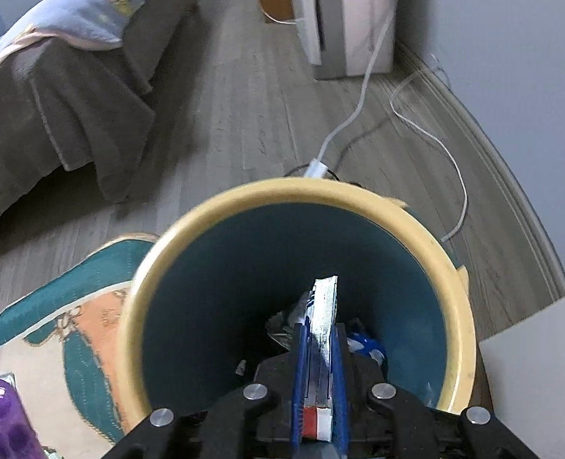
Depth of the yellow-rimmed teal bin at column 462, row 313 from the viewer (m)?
Around 0.165m.
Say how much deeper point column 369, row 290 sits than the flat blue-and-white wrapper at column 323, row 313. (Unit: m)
Around 0.182m.
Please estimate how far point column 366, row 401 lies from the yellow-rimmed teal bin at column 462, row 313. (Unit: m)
Around 0.134m.
